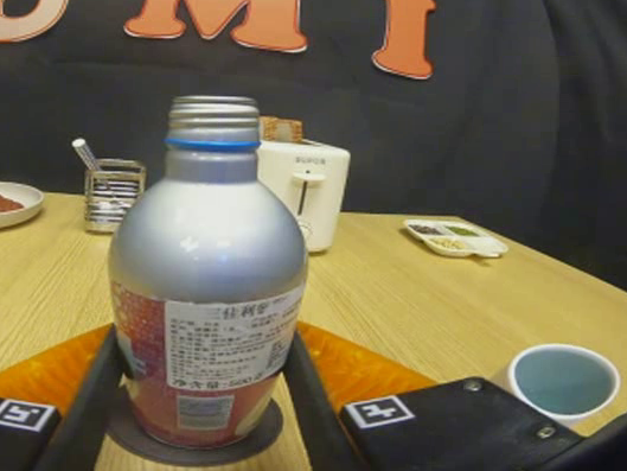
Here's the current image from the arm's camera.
Question: Distance of the bottle at <208, 274> from camera < 7.1 centimetres? (yes/no)
Answer: No

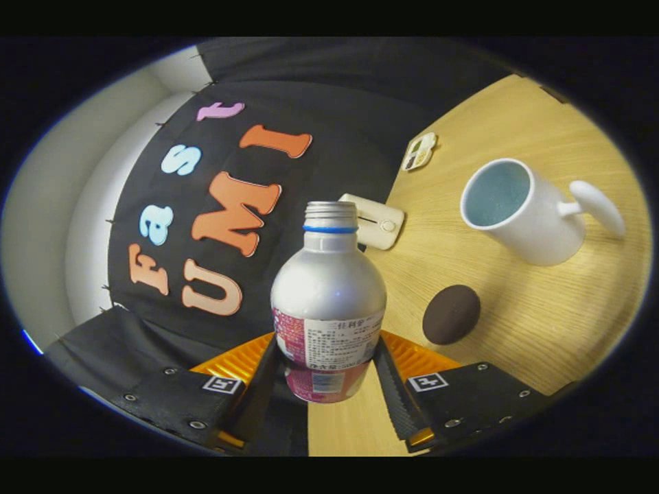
Question: Distance of the small cream box at <378, 226> from camera < 120 centimetres? (yes/no)
Answer: Yes

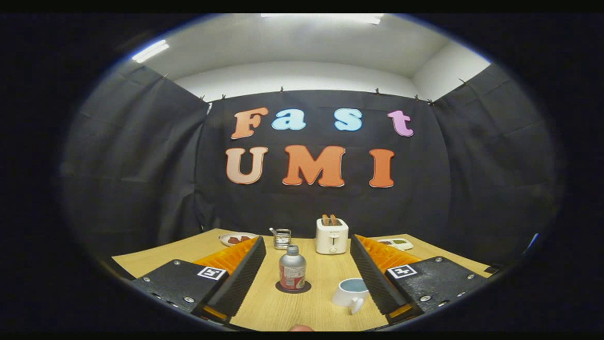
Question: Distance of the white toaster at <331, 236> from camera < 100 centimetres? (yes/no)
Answer: Yes

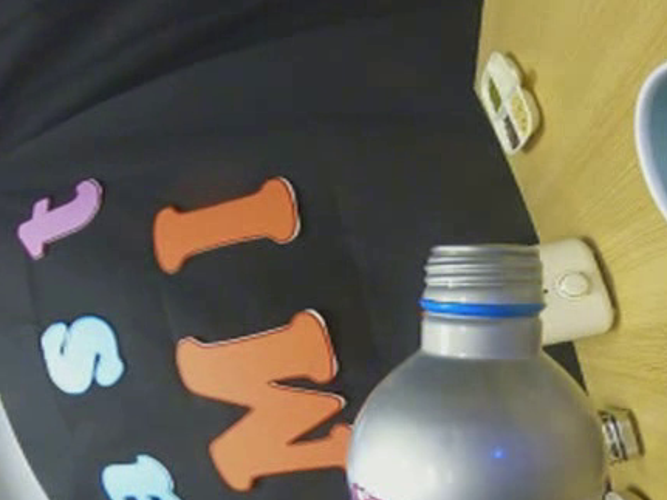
Question: Distance of the bottle at <475, 471> from camera < 4 centimetres? (yes/no)
Answer: No

